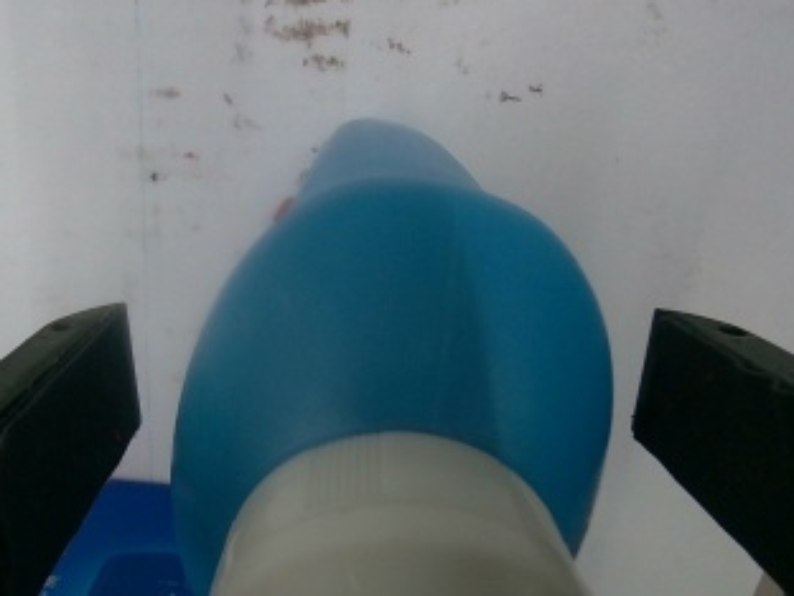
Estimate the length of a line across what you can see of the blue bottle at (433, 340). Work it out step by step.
Actual span ~ 4.7 cm
Opposite edges: (193, 366), (603, 323)
Span in pixels = sqrt((603 - 193)**2 + (366 - 323)**2) = 412 px
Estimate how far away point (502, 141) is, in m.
0.21
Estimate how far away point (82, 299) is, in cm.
23.2
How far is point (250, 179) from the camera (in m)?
0.22
